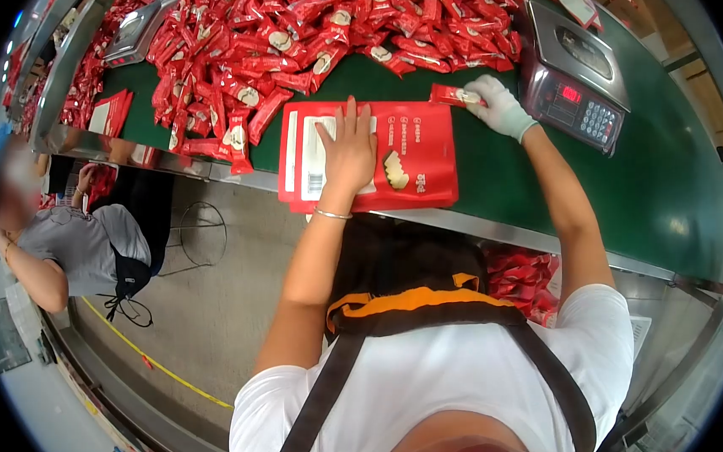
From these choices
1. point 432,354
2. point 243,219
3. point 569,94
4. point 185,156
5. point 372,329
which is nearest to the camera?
point 432,354

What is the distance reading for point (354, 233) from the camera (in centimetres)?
59.3

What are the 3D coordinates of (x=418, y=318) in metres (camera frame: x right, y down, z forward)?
(0.062, 0.102, 0.268)

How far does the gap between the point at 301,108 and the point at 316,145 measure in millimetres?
85

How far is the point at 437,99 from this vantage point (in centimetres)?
44.6

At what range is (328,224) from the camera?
1.301 ft

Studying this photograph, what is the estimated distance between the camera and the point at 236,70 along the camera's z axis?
43.2 centimetres

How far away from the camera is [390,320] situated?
27.6cm

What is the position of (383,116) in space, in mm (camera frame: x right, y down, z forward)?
(41, -203, 453)

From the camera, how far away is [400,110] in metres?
0.45

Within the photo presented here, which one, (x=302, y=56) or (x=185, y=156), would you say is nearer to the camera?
(x=302, y=56)

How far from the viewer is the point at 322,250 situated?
38.7cm

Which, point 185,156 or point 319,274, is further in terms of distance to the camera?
point 185,156

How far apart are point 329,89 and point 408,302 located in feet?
1.49

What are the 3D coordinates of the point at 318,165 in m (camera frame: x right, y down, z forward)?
(-0.081, -0.112, 0.470)

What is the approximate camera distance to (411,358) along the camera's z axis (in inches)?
8.80

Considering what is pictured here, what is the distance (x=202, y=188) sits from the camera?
4.042ft

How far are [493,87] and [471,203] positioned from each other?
235 millimetres

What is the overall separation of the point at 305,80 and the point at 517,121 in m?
0.43

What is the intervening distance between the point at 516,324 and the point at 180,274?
60.20 inches

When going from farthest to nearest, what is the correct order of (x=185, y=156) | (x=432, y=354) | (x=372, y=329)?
(x=185, y=156), (x=372, y=329), (x=432, y=354)

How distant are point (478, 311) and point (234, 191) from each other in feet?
4.08

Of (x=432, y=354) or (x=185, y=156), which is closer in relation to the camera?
(x=432, y=354)
